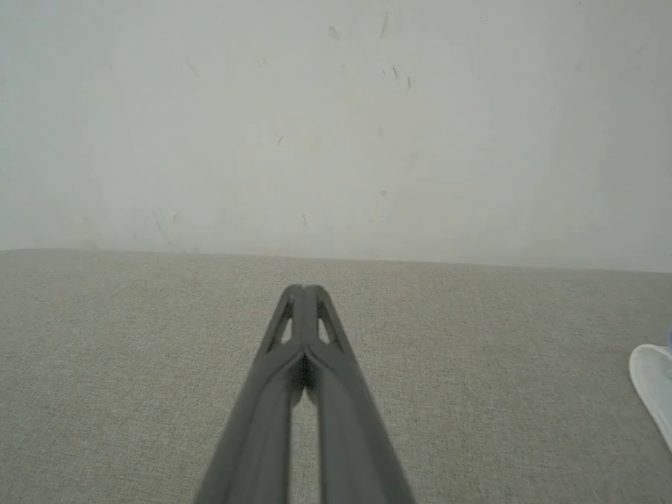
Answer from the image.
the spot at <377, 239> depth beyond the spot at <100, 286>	0.211 m
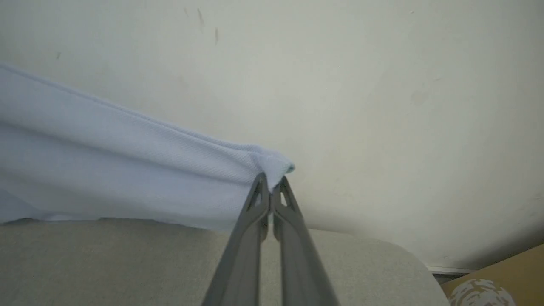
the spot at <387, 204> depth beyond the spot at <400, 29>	0.206 m
